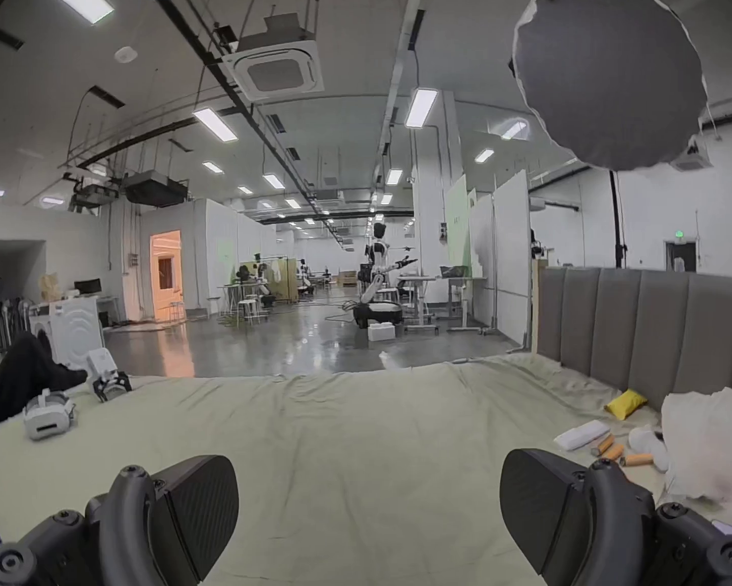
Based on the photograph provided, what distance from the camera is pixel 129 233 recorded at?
5800 mm

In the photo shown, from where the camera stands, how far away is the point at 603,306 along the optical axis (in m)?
0.66

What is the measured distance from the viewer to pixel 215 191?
6.96 metres

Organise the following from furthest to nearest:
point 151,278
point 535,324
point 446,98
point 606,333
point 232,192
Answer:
1. point 232,192
2. point 151,278
3. point 446,98
4. point 535,324
5. point 606,333

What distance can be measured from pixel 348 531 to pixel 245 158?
802.6 centimetres

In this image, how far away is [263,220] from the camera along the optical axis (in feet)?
23.41

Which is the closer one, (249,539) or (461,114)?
(249,539)

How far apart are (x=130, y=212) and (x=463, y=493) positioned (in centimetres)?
873.2

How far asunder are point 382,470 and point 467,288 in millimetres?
3854

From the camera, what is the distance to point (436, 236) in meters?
5.82

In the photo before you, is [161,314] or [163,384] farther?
[161,314]

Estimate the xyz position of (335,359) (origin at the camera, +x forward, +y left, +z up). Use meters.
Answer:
(2.883, 0.314, -0.676)

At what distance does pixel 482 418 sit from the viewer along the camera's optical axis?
60.2cm

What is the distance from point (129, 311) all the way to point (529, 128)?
11045mm

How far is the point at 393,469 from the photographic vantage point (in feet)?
1.50

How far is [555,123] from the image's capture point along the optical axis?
840 millimetres

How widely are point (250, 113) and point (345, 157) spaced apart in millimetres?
3422

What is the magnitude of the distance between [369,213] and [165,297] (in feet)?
18.64

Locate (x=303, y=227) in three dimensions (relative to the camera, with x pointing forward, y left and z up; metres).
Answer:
(7.220, 1.599, 1.695)

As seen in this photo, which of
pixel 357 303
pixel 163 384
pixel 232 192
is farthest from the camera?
pixel 232 192

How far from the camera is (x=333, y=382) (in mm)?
916

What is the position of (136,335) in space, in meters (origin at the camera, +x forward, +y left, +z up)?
(4.653, 4.676, -0.735)

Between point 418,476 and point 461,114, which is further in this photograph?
point 461,114
